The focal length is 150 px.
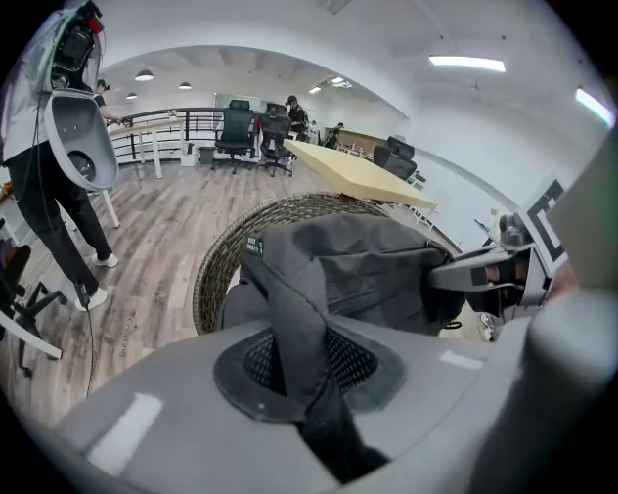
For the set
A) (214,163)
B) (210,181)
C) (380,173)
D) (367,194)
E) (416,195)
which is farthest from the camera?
(214,163)

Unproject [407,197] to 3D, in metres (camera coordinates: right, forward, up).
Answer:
(0.337, 0.436, 0.169)

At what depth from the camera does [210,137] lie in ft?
6.792

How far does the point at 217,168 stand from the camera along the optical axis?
2058mm

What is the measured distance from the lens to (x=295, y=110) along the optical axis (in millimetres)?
2721

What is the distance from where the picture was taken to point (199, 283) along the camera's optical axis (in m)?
0.228

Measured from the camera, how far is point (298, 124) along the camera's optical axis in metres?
2.963

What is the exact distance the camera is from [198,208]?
3.959 ft

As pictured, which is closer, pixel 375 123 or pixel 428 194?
pixel 428 194

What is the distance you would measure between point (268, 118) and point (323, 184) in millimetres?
1482

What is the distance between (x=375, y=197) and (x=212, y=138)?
3253 millimetres

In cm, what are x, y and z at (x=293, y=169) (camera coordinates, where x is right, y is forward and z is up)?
(-32.5, 295.1, 167.9)

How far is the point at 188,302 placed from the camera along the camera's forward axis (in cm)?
63.3

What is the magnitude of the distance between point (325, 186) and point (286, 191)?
959 mm

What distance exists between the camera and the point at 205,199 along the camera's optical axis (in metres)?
1.352

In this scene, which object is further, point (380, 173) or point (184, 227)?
point (184, 227)

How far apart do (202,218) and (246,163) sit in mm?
2015

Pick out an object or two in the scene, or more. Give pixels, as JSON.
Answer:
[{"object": "broad grey-black strap", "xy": [298, 332]}, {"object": "bag", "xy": [374, 273]}]
